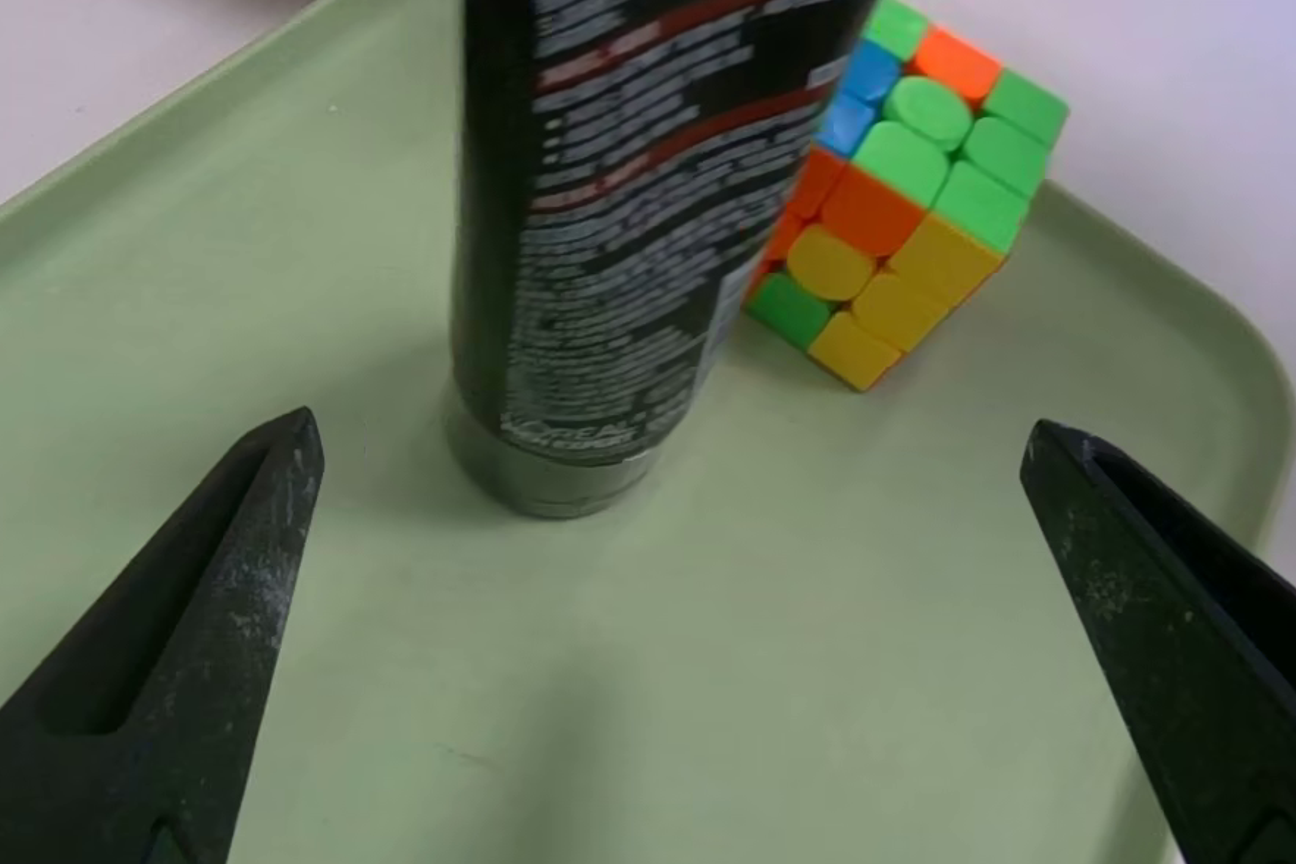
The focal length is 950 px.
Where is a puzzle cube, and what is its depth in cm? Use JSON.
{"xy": [941, 129], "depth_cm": 19.8}
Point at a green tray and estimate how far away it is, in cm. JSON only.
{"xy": [693, 734], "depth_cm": 18.9}
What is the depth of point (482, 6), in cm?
9.4
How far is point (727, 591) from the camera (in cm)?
20.4
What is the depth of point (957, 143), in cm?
19.7
